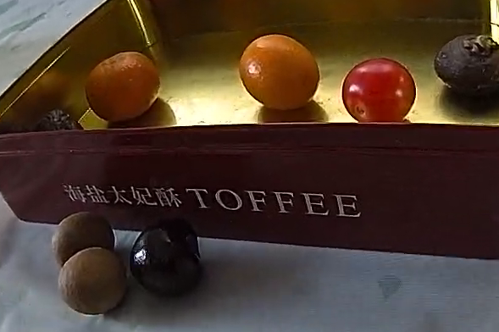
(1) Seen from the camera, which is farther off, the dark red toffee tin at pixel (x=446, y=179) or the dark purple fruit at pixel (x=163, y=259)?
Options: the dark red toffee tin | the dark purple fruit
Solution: the dark purple fruit
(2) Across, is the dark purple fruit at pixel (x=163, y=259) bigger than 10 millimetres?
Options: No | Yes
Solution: Yes
